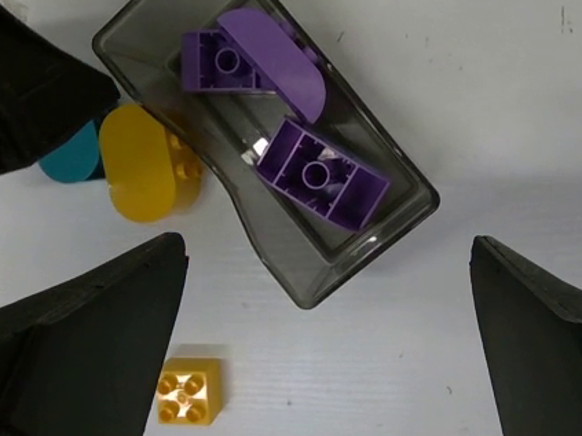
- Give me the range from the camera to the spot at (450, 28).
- 10.7 inches
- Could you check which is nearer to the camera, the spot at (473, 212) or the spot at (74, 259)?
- the spot at (473, 212)
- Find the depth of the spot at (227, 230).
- 12.5 inches
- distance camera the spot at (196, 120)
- 11.4 inches
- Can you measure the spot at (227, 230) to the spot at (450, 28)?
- 6.6 inches
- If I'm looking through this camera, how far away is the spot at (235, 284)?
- 12.6 inches
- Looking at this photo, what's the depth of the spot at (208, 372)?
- 12.5 inches
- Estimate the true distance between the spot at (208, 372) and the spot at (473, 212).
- 6.8 inches
